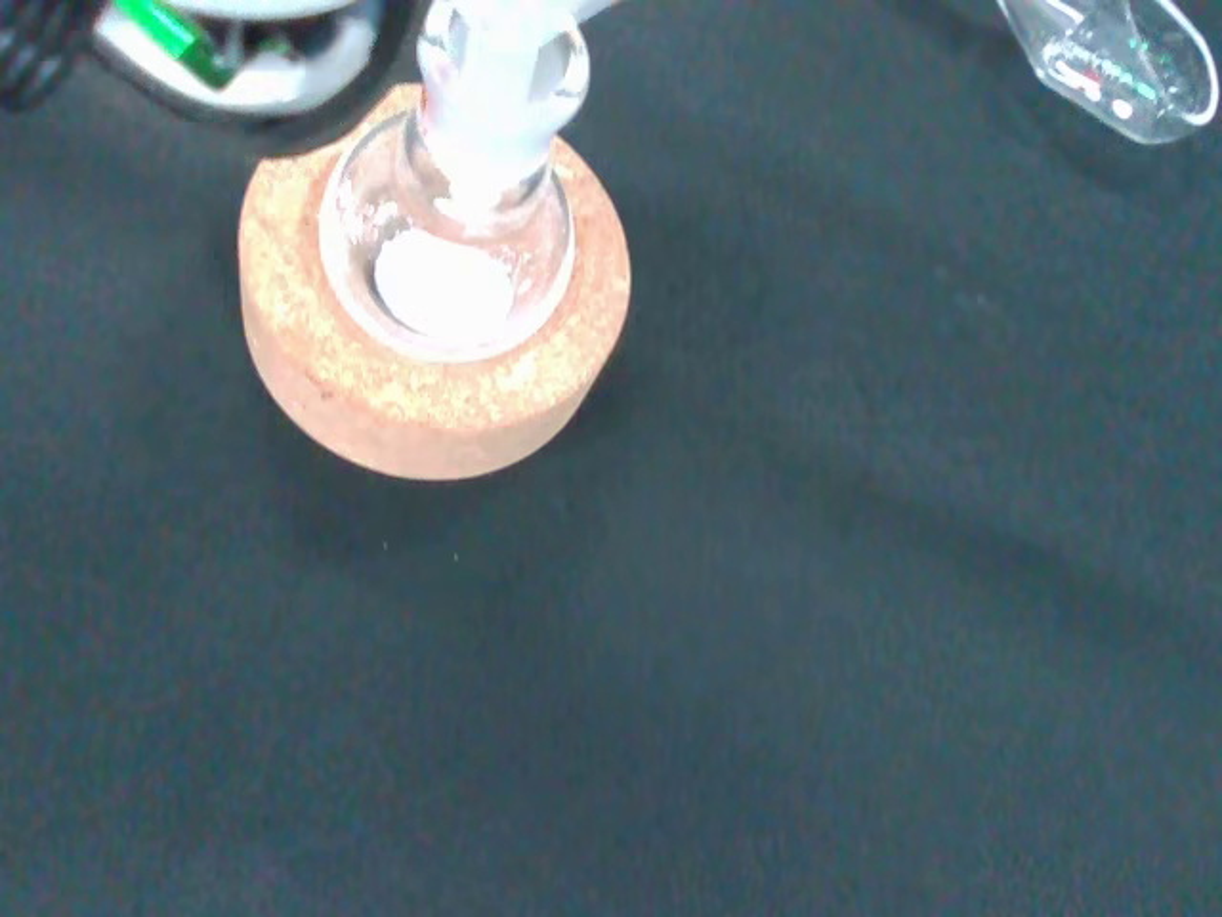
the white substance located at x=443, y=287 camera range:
22.6 centimetres
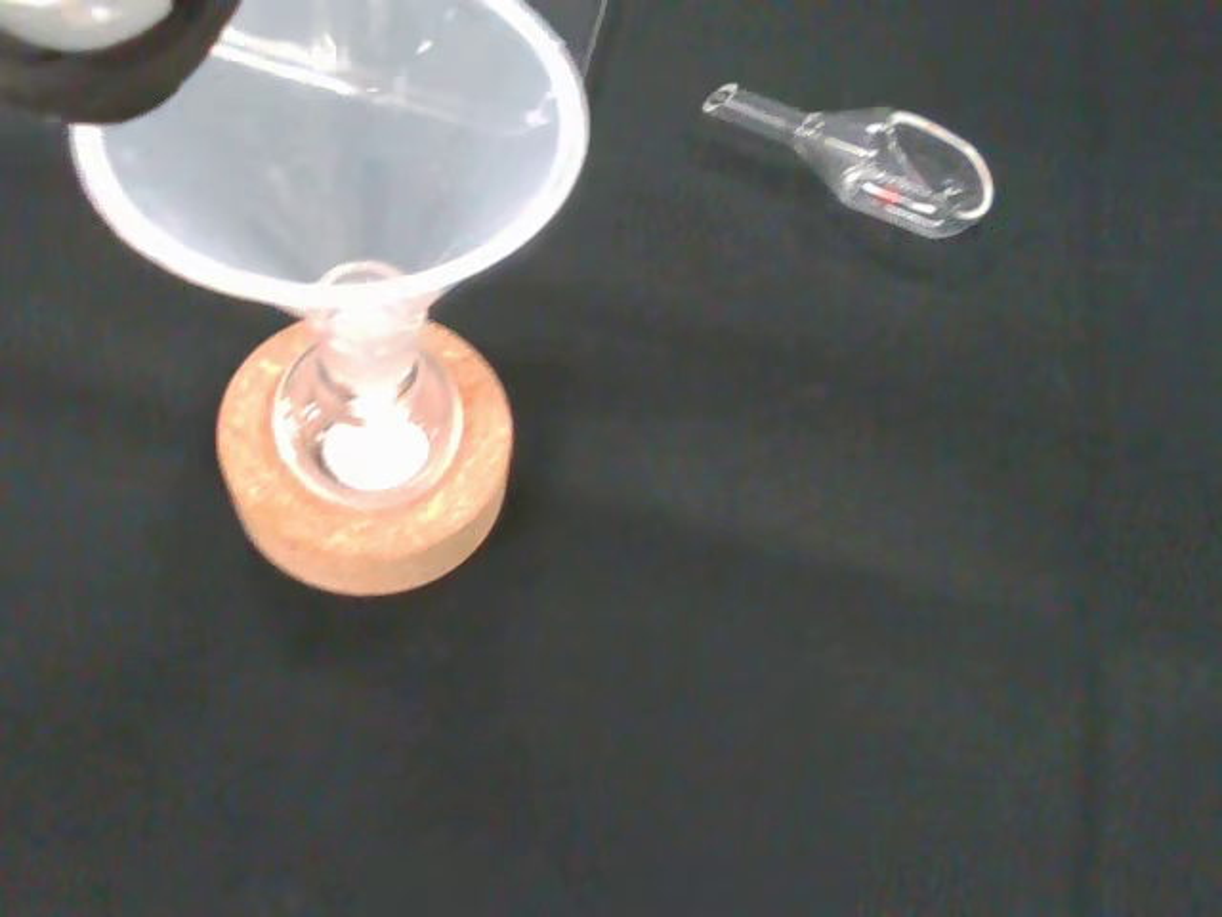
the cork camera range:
30.9 centimetres
